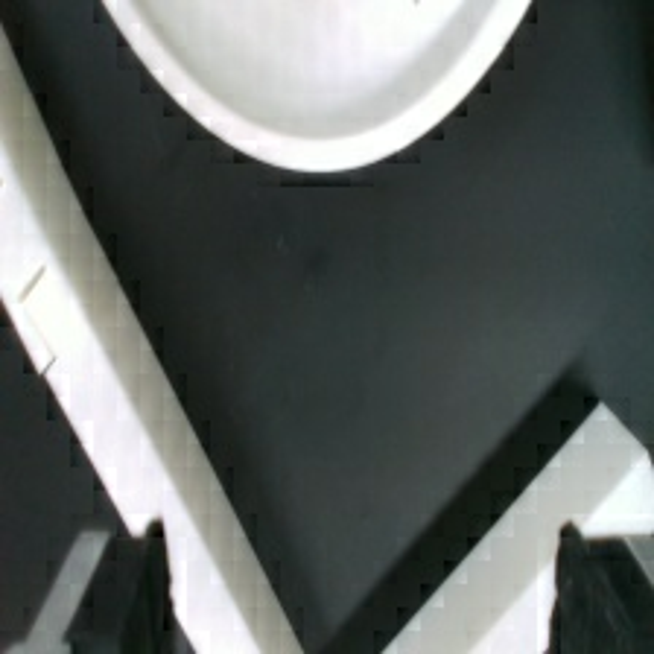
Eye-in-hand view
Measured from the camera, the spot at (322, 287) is 19 centimetres away.
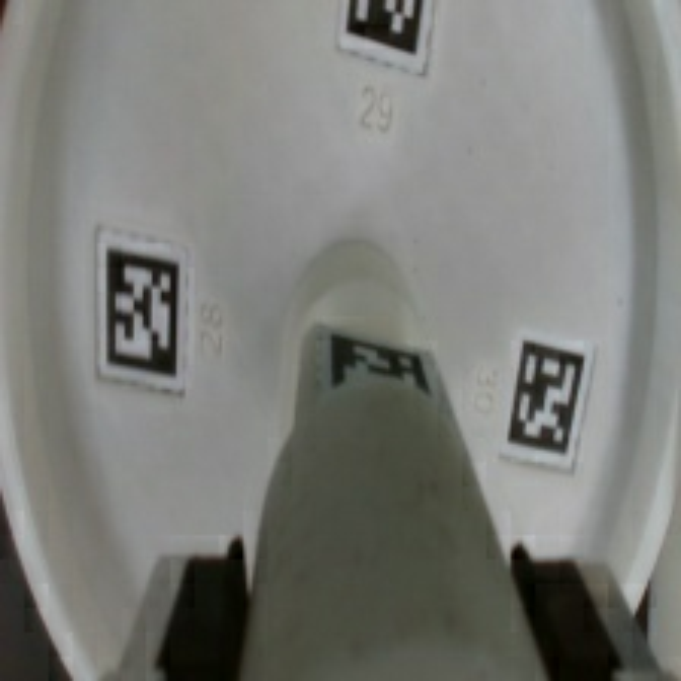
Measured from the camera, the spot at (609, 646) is 7 centimetres away.
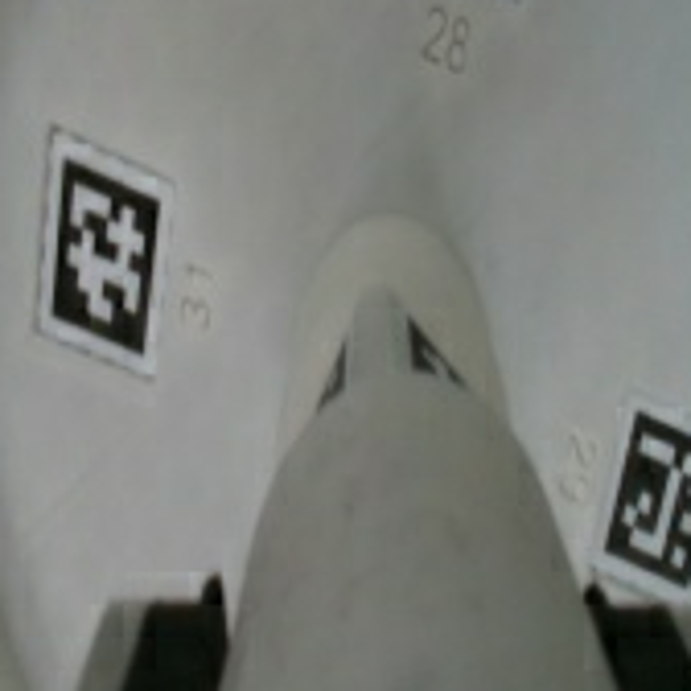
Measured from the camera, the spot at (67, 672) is 15 centimetres away.
